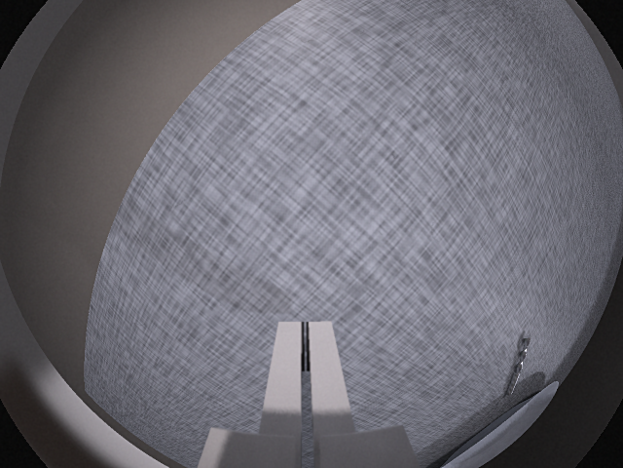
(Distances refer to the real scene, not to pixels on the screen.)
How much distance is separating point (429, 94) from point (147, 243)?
0.16m

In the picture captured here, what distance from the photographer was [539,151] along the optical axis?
8.3cm

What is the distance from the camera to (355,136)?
3.27 inches

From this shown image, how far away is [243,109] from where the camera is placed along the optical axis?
80 millimetres

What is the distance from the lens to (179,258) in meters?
0.09

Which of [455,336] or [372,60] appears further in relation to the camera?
[455,336]

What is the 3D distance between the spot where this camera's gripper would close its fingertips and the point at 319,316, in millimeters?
11

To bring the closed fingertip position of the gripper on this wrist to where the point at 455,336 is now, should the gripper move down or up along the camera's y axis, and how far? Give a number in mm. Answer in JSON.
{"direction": "down", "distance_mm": 19}

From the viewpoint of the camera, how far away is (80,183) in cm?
83.1

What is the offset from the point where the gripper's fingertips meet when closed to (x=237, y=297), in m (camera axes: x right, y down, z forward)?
(-0.031, -0.012, 0.006)

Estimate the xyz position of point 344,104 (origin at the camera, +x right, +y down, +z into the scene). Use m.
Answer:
(0.014, -0.054, 0.081)

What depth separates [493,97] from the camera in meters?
0.08

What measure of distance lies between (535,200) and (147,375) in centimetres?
29.5

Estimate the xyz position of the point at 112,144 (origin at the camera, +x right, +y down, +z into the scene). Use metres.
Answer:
(-1.135, -0.508, 0.807)

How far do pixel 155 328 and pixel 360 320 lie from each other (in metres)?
0.12

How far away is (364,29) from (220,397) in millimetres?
226

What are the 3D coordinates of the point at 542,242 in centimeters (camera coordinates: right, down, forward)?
(16.4, 0.6, 9.3)

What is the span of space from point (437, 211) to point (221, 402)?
16.9 centimetres

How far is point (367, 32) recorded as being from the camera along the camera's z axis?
7.3 centimetres

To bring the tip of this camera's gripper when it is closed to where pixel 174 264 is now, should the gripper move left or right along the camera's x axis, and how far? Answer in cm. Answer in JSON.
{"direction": "left", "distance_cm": 6.3}

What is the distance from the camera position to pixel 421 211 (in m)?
0.09

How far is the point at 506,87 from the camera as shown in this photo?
0.08 m

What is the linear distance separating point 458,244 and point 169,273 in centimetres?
14.3
